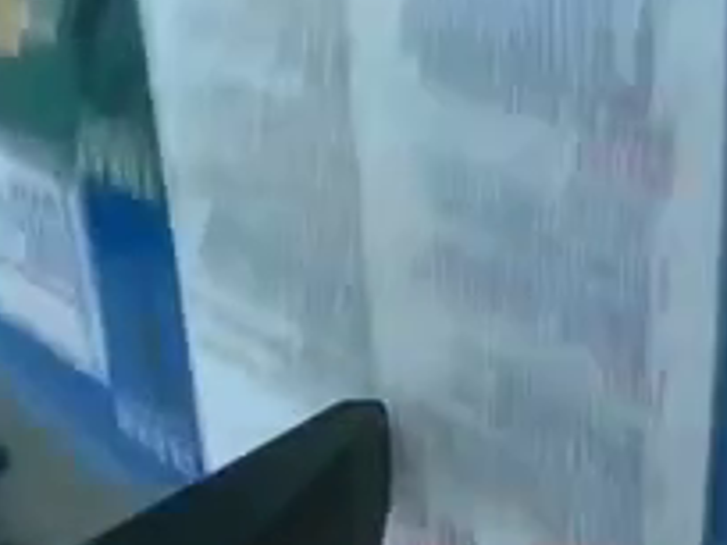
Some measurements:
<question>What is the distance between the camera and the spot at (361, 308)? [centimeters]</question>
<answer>11.0 centimeters</answer>
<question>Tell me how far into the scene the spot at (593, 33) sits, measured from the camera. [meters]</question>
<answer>0.079 meters</answer>
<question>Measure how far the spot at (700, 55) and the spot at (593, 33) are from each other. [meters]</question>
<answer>0.009 meters</answer>
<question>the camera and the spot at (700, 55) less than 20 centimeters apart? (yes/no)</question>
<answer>Yes</answer>
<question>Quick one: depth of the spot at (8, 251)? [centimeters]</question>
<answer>16.9 centimeters</answer>
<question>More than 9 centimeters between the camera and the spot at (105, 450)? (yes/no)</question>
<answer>Yes</answer>
